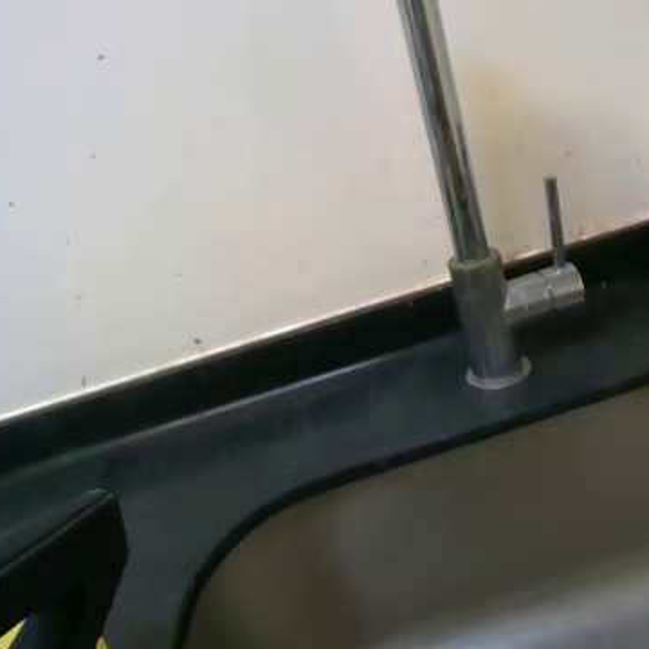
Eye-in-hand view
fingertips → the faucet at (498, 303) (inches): 12.1
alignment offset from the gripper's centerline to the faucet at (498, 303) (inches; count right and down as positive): (2.1, 3.9)
